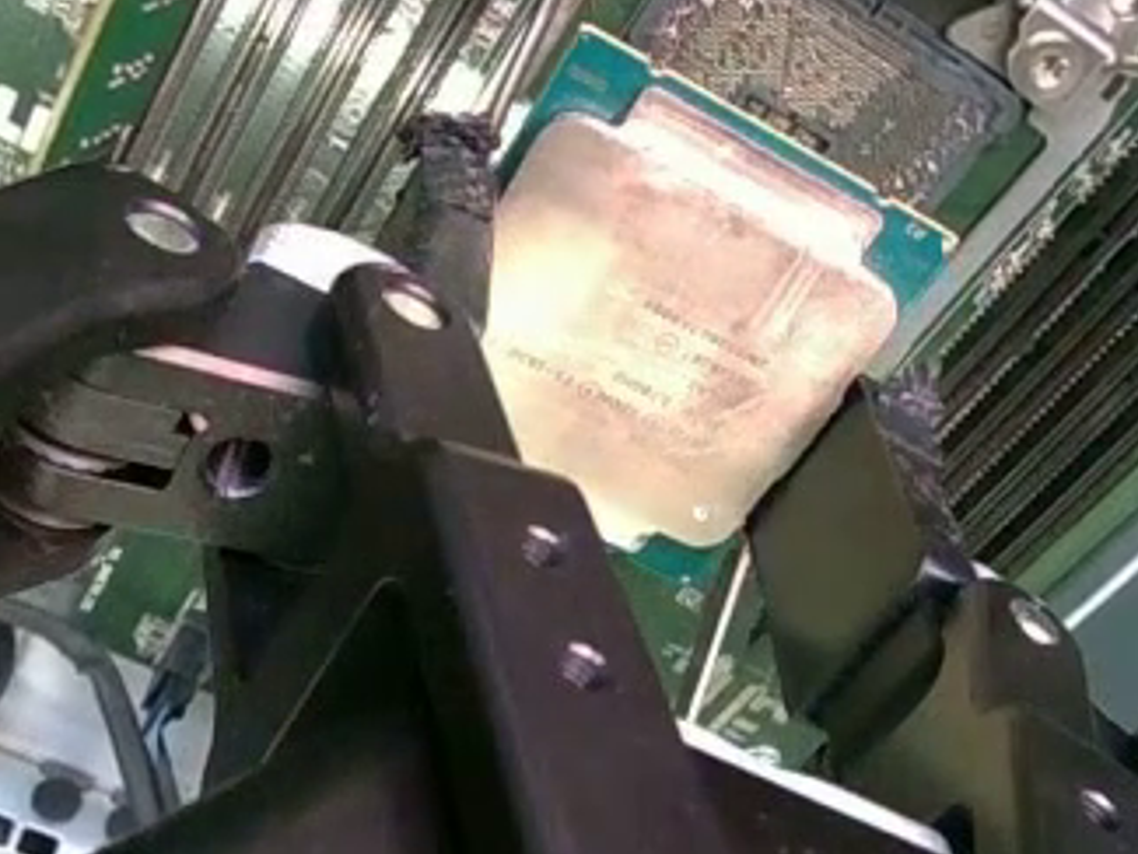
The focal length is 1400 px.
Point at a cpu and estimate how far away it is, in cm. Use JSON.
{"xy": [733, 320], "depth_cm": 14.2}
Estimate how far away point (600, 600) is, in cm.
8.5
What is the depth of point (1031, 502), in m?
0.23
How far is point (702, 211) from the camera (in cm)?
13.6
